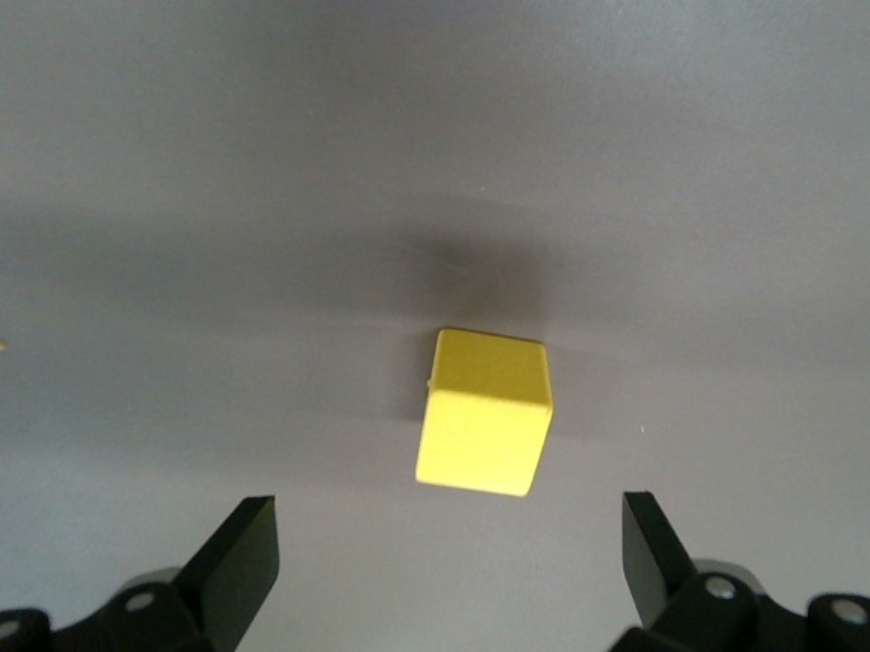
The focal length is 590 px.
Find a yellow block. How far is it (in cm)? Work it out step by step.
Pixel: (490, 394)
Edges: (476, 489), (500, 336)
Span in the image = √((500 - 476)² + (489 - 336)²) = 155 px
Physical span ≈ 6.7 cm
Depth = focal length × physical span / span in the image = 590 × 6.7 / 155 = 25.5 cm
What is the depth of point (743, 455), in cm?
30.3
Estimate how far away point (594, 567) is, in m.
0.345
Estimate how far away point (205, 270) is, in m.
0.259
